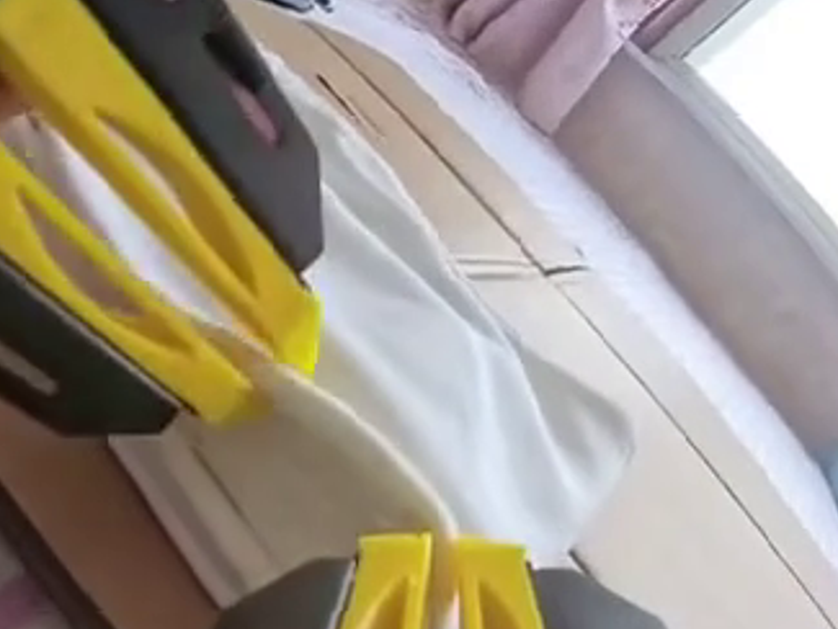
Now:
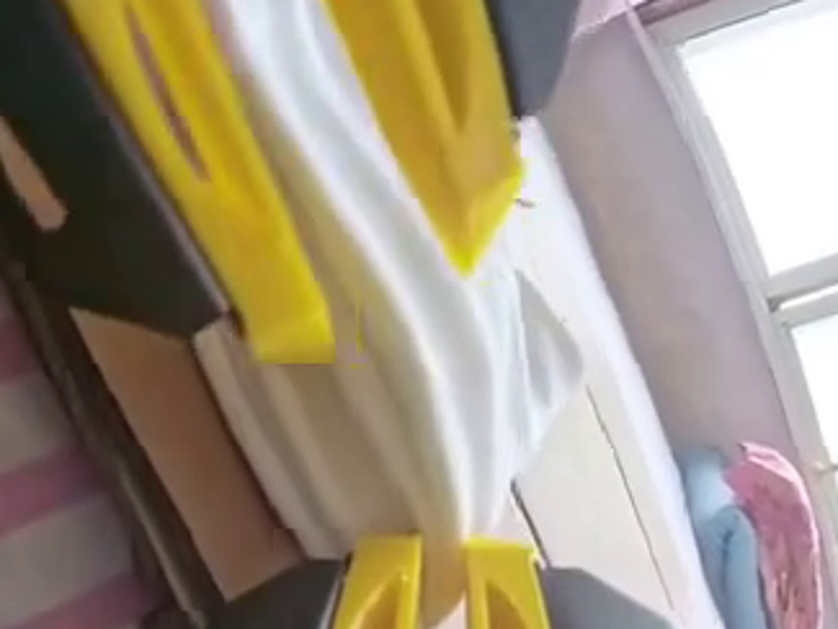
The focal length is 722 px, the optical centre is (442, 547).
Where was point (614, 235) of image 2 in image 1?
[689, 262]
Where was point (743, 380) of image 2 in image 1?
out of view
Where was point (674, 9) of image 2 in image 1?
[667, 25]
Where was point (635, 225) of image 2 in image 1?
[705, 245]
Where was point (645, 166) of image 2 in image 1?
[696, 185]
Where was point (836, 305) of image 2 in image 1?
out of view
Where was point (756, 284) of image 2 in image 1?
out of view
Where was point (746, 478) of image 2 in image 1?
out of view
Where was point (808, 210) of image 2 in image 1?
out of view
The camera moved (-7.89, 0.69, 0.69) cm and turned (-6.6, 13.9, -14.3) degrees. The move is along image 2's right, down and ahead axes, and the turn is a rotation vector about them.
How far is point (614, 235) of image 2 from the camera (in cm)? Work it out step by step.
In image 1: (689, 262)
Lens distortion: too large to triangulate
Estimated depth ~ 293.8 cm
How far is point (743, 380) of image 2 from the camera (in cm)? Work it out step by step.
In image 1: out of view, so can't triangulate
Estimated depth ~ 304.1 cm
